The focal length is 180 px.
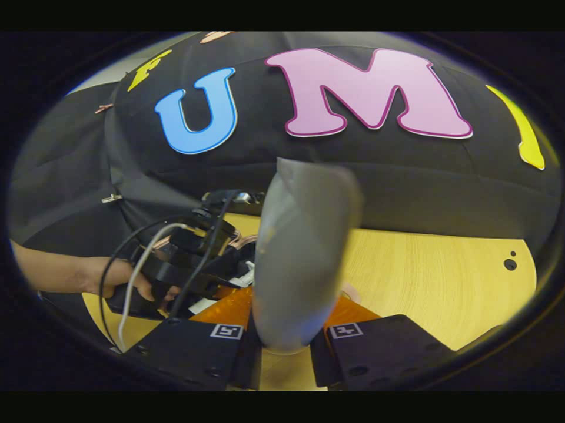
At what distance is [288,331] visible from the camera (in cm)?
6.5

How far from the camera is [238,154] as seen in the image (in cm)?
41.7

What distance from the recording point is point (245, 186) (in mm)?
487

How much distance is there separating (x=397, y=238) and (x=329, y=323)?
37.4 centimetres

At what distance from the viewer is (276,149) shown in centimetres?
37.0

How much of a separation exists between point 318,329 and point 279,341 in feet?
0.072

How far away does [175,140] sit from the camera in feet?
1.455

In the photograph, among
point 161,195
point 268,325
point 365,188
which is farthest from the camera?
point 161,195

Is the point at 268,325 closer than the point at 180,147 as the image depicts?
Yes

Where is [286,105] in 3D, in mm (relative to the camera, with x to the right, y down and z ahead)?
(7, -238, 284)

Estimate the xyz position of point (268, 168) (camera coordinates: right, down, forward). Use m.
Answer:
(-0.034, -0.117, 0.418)

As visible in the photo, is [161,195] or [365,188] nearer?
[365,188]

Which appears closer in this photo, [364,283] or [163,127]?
[364,283]

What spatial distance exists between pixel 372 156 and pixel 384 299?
0.293 meters

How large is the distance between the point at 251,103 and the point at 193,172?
0.362 metres

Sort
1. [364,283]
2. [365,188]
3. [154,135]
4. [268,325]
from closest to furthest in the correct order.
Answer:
[268,325] < [364,283] < [365,188] < [154,135]

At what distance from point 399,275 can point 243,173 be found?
0.458m

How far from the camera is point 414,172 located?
0.261 m

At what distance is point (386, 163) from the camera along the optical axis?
0.925ft

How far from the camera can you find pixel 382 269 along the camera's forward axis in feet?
0.950

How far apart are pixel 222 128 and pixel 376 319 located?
47.6 centimetres

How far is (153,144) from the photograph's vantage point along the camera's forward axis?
0.447 metres

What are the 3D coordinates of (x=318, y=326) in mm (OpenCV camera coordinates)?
(18, 63, 67)
